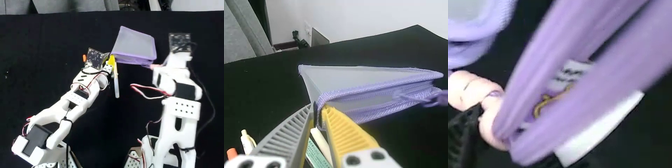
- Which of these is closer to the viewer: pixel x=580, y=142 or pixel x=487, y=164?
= pixel x=580, y=142
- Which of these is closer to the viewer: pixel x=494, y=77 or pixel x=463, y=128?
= pixel x=463, y=128
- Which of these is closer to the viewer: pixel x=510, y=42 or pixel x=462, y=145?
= pixel x=462, y=145
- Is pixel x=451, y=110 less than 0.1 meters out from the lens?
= No.
